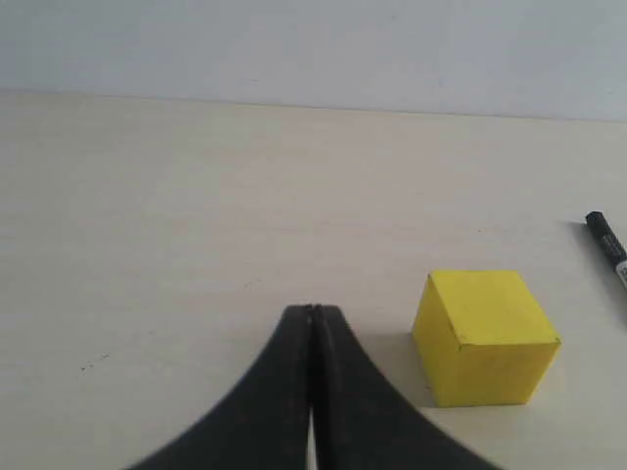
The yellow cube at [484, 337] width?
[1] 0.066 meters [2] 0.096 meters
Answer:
[2]
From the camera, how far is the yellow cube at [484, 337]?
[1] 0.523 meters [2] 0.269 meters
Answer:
[2]
